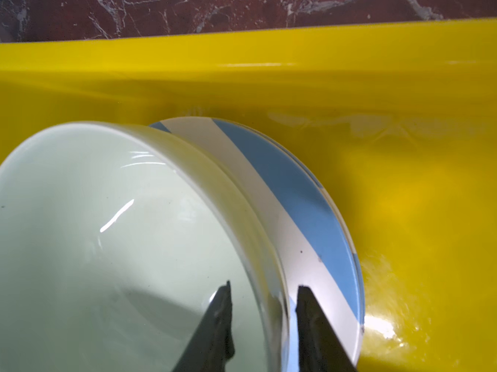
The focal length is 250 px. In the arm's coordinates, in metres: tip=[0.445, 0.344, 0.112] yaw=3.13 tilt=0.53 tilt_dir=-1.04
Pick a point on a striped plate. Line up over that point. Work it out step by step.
Striped plate: pixel (299, 215)
Going straight down, the gripper lands at: (286, 246)
Error right in the picture ≈ 0.008 m
Error up in the picture ≈ 0.018 m
Picture right, in the arm's axes = (cos(yaw), sin(yaw)) = (cos(3.13), sin(3.13)) = (-1.000, 0.012)
Picture up, in the arm's axes = (-sin(yaw), cos(yaw)) = (-0.012, -1.000)
Move = error right * picture right + error up * picture up = 0.008 * (-1.000, 0.012) + 0.018 * (-0.012, -1.000) = (-0.008, -0.018) m
Goal = tip + move = (0.445, 0.344) + (-0.008, -0.018) = (0.437, 0.326) m
Length of the move = sqrt((-0.008)^2 + (-0.018)^2) = 0.01970 m
Lined up before the move (within 0.02 m)? 0.01970 < 0.02, so yes
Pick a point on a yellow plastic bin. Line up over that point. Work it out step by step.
Yellow plastic bin: pixel (454, 126)
Going straight down, the gripper lands at: (286, 246)
Error right in the picture ≈ 0.094 m
Error up in the picture ≈ 0.065 m
Picture right, in the arm's axes = (cos(yaw), sin(yaw)) = (cos(3.13), sin(3.13)) = (-1.000, 0.012)
Picture up, in the arm's axes = (-sin(yaw), cos(yaw)) = (-0.012, -1.000)
Move = error right * picture right + error up * picture up = 0.094 * (-1.000, 0.012) + 0.065 * (-0.012, -1.000) = (-0.095, -0.064) m
Goal = tip + move = (0.445, 0.344) + (-0.095, -0.064) = (0.350, 0.280) m
Length of the move = sqrt((-0.095)^2 + (-0.064)^2) = 0.115 m
Lined up before the move (within 0.02 m)? 0.115 >= 0.02, so no
